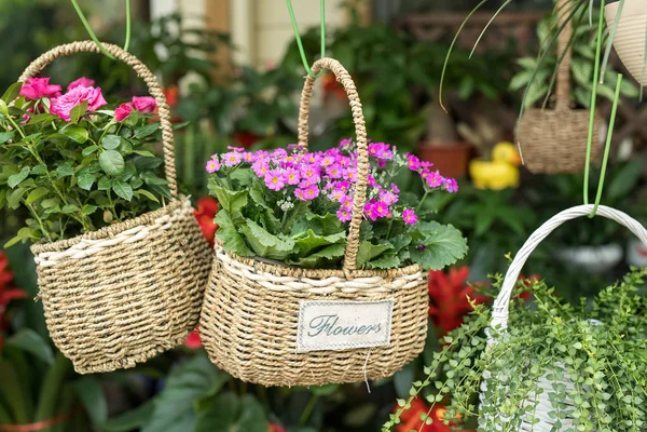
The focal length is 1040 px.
Q: Am I right that the large wicker basket located at (124, 268) is wider than 400 millimetres? Format: JSON
A: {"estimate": false}
Q: How far back from the lens is the blooming plant in basket located at (322, 208) (mm)? Format: JSON
A: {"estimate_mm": 1103}
Q: Tell me how long the braided straw handle located at (359, 140) is, end to end. Measure in mm. Format: JSON
A: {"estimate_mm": 215}
Q: What distance is the fabric label on basket located at (343, 324) from the camera at (mm)? Format: JSON
A: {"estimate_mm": 1089}
Q: What's the overall length of the large wicker basket located at (124, 268) (mm)? Format: JSON
A: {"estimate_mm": 339}
